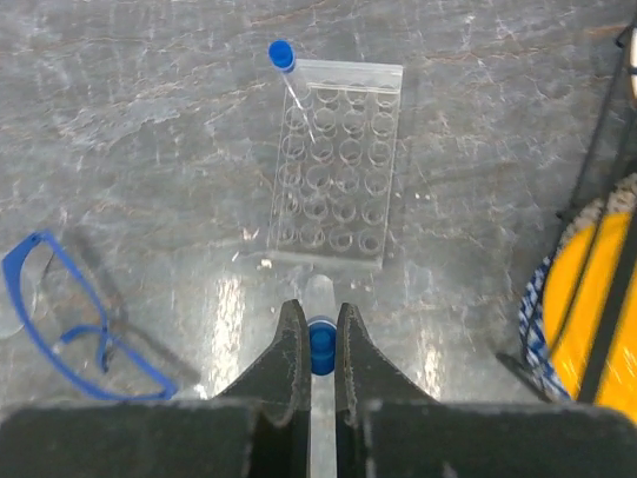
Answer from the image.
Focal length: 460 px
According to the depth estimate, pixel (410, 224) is 0.321 m from the camera.
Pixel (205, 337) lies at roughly 0.334 m from the camera.
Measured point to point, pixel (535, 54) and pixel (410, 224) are 0.147 m apart.
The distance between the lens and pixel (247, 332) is 0.330 m.
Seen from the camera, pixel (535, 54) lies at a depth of 0.318 m.
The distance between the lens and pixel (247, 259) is 0.334 m.
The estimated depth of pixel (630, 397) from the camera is 0.221 m.
